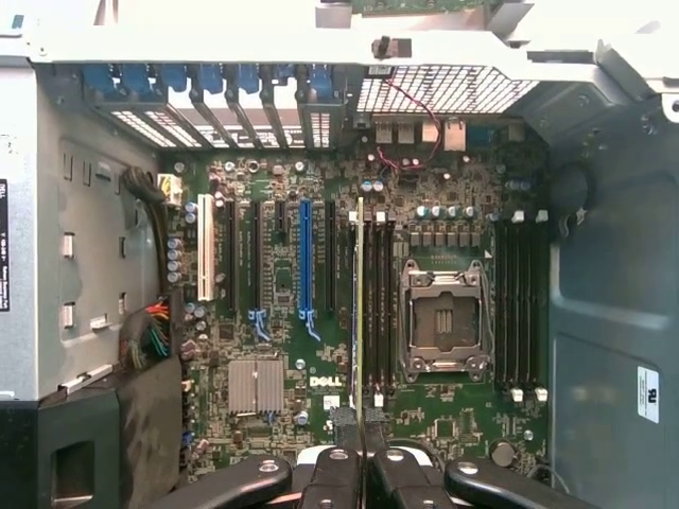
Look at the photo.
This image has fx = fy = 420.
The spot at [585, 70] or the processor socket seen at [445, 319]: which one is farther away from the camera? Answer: processor socket seen at [445, 319]
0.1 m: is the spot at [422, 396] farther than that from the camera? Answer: yes
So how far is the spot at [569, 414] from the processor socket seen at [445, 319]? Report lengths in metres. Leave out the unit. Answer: 0.121
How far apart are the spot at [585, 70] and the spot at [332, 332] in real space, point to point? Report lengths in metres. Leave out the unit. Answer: 0.250
